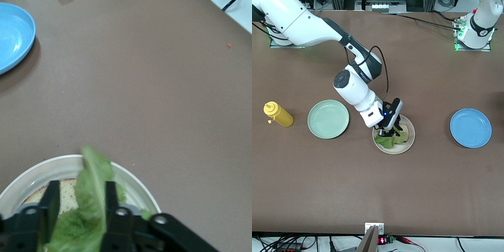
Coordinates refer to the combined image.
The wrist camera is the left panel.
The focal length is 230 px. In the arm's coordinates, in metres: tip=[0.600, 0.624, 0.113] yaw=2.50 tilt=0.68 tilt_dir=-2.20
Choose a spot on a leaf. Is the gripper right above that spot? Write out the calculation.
Leaf: at (91, 191)
Where the gripper would land: (88, 213)
Error right in the image ≈ 0.004 m
Error up in the image ≈ 0.020 m
Image right, in the arm's axes = (cos(yaw), sin(yaw)) = (cos(2.50), sin(2.50)) = (-0.801, 0.598)
Image up, in the arm's axes = (-sin(yaw), cos(yaw)) = (-0.598, -0.801)
Move = error right · image right + error up · image up = 0.004 · (-0.801, 0.598) + 0.020 · (-0.598, -0.801) = (-0.015, -0.014) m
Goal = tip + move = (0.600, 0.624) + (-0.015, -0.014) = (0.585, 0.610) m
Length of the move = √((-0.015)² + (-0.014)²) = 0.021 m
Lined up (within 0.02 m)? 0.021 ≥ 0.02, so no
